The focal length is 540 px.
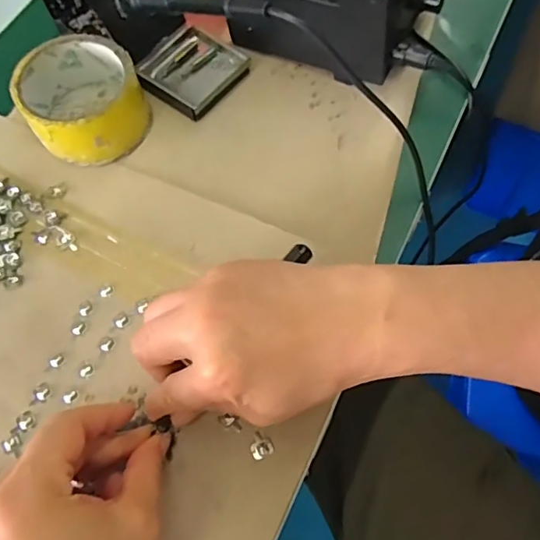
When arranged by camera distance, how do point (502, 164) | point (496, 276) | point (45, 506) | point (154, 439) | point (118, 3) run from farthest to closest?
point (502, 164) > point (118, 3) > point (154, 439) > point (496, 276) > point (45, 506)

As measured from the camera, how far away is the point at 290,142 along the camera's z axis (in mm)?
425

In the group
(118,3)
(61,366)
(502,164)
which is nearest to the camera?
(61,366)

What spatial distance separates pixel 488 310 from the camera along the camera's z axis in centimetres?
27.7

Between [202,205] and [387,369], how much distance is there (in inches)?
7.74

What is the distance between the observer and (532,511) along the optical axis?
1.355 feet

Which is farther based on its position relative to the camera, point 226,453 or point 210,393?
point 226,453

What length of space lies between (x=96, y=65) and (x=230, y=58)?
107 mm

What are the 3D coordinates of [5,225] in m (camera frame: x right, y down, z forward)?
(-0.190, -0.032, 0.407)

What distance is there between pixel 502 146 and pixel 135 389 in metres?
0.95

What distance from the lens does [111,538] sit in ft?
0.82

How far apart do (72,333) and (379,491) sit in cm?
27.4

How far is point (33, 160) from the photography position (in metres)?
0.43

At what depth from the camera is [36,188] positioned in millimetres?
420

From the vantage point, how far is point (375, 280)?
28.0 cm

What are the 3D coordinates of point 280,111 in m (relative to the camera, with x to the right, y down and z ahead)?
(0.010, -0.129, 0.440)

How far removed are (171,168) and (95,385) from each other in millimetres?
170

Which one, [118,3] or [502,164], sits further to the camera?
[502,164]

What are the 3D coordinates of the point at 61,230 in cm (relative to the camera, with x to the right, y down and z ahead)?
(-15.0, -2.9, 40.5)

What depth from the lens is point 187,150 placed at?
42.8 cm

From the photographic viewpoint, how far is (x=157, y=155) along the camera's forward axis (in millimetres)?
428

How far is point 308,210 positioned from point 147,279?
0.411 ft

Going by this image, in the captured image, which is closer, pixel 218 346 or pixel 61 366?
pixel 218 346
